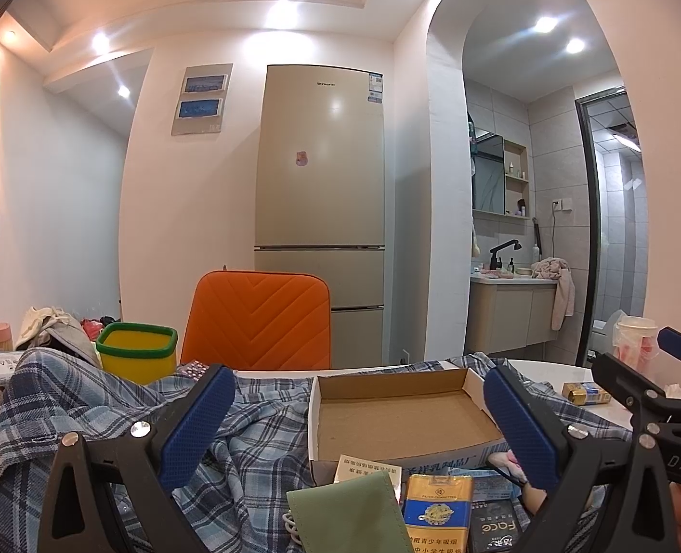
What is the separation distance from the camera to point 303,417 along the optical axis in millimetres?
368

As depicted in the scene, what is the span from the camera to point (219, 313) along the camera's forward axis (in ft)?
2.076

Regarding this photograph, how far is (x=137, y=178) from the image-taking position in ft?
4.568

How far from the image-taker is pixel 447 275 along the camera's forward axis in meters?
1.346

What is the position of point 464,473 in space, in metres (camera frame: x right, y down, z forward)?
(0.110, 0.179, 0.207)

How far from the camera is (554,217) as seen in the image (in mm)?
1742

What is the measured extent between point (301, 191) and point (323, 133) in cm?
26.6

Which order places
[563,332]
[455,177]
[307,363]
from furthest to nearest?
[563,332]
[455,177]
[307,363]

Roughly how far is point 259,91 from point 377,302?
4.619ft

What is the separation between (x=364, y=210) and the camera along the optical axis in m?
1.166

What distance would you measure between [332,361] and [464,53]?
2.081m

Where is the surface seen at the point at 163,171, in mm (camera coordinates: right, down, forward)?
(-1042, -610, 1425)

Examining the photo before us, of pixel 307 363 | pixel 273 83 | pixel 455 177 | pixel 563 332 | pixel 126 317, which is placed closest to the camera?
pixel 307 363

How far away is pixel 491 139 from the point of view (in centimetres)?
177.2

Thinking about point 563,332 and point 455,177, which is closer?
point 455,177

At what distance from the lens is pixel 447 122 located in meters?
1.277

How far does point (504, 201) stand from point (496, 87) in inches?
38.75

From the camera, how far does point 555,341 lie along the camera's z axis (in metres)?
1.701

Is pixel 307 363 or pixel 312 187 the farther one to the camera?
pixel 312 187

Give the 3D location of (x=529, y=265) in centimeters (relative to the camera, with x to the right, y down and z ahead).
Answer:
(142.4, -8.9, 191.6)

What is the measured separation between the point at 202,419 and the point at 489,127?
236.6 centimetres

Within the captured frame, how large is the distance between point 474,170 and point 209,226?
5.649 ft
